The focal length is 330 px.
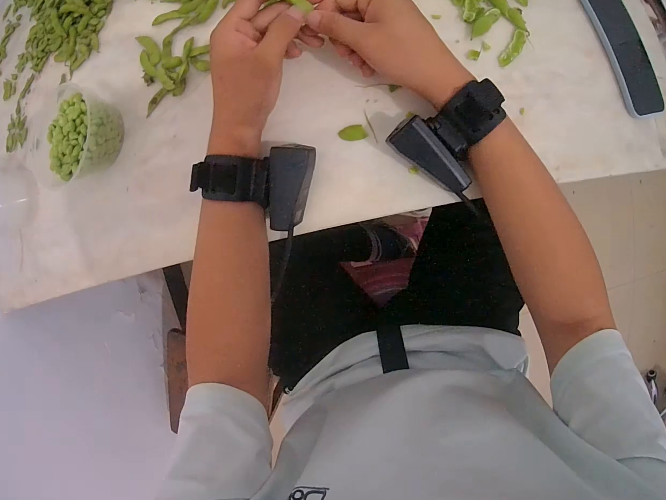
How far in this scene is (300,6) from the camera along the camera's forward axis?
0.20m

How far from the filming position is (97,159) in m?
0.27

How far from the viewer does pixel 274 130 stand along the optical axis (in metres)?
0.28

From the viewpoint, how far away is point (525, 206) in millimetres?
218

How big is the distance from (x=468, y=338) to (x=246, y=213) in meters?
0.30

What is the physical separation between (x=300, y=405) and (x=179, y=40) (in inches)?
18.29

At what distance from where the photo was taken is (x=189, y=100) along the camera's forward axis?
0.29m

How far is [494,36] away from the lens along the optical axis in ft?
0.77

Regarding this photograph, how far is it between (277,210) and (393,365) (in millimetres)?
230

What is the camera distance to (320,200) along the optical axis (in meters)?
0.29

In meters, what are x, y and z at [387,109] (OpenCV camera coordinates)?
(0.049, -0.123, 0.267)

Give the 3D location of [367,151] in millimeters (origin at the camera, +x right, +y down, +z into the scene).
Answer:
(30, -85, 276)

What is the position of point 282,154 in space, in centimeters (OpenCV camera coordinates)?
(-3.9, -7.6, 25.3)

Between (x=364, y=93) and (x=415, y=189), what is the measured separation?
96 mm

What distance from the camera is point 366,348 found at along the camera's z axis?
16.15 inches

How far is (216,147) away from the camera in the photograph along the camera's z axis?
0.24 m
